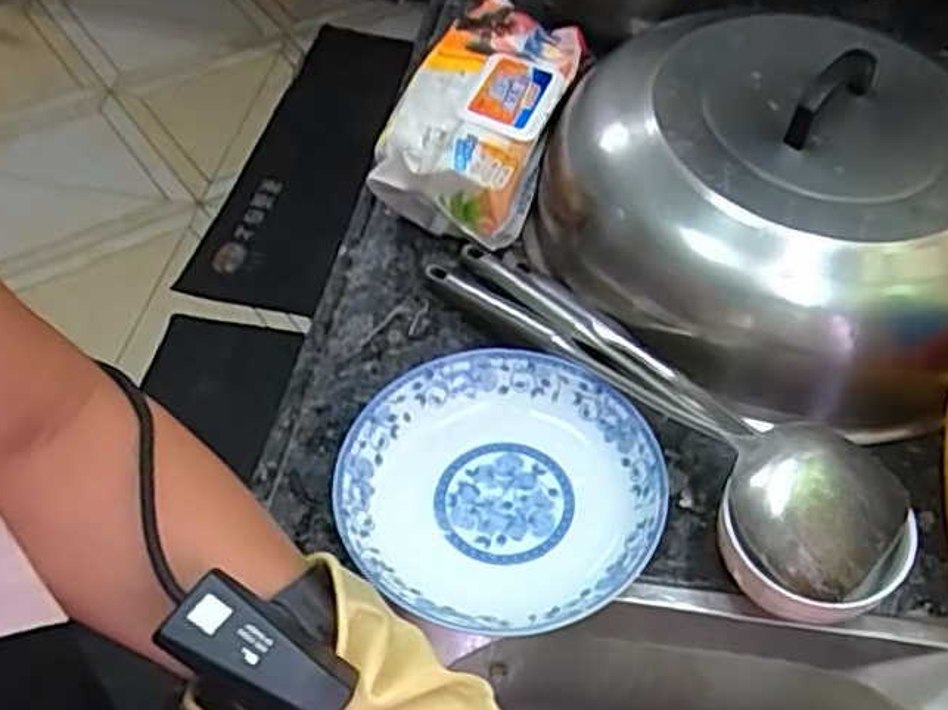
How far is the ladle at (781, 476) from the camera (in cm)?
56.1
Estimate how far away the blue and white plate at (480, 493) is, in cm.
53.4
